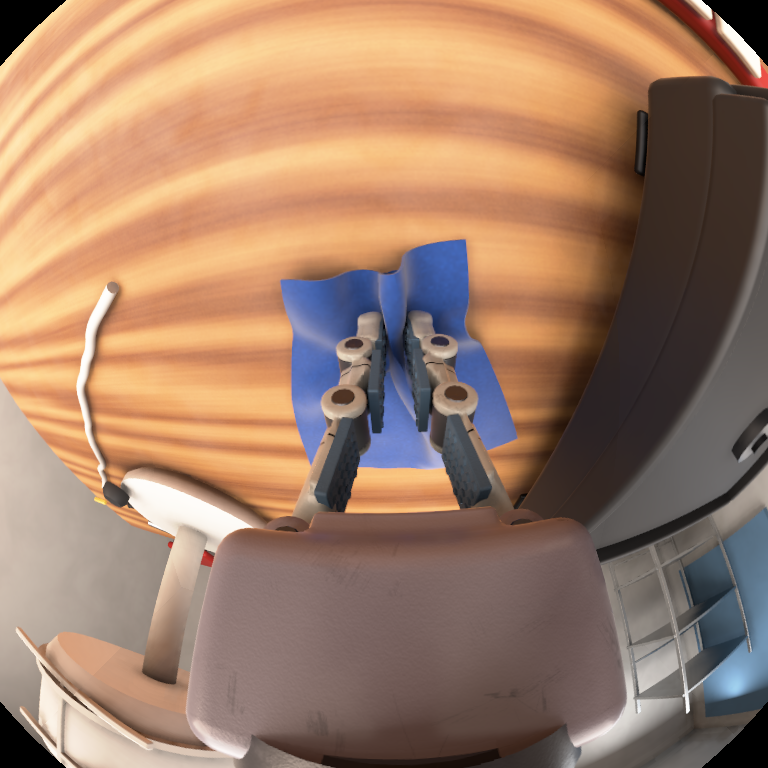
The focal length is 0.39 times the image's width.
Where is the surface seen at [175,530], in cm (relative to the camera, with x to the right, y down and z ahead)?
(-31.6, 22.2, 34.0)

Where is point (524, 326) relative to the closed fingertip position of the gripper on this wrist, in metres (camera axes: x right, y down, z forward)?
(0.076, -0.017, 0.020)

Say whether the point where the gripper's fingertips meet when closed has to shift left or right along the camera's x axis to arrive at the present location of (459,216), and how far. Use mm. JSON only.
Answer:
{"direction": "right", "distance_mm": 29}

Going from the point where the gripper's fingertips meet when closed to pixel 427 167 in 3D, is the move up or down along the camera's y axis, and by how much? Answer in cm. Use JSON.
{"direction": "up", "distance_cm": 7.9}

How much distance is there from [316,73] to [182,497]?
14.55 inches

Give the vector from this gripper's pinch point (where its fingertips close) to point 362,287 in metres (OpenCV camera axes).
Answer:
(-0.017, -0.032, 0.006)

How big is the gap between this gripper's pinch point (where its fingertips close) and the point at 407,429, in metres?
0.090

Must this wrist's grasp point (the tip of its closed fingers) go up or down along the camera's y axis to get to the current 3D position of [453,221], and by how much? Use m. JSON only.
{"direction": "up", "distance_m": 0.060}

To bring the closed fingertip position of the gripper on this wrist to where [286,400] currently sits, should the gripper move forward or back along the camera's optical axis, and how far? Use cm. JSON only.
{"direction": "forward", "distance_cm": 5.9}

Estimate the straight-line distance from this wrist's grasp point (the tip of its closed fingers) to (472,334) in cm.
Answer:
5.2

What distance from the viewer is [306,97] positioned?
0.084 meters

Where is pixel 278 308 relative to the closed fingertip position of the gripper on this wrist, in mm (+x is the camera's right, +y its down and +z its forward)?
(-64, -25, 15)

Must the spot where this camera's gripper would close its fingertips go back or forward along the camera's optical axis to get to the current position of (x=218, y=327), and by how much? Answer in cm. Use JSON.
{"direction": "forward", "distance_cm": 2.1}

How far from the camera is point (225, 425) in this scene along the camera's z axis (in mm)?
217

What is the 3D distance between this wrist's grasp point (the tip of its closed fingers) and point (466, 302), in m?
0.043

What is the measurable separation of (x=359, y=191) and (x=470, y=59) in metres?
0.085

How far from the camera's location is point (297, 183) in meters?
0.112

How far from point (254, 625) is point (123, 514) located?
28.00 inches

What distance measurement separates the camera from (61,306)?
0.137 m

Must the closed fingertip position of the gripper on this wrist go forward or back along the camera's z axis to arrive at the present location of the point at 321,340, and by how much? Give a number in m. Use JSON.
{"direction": "forward", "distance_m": 0.020}
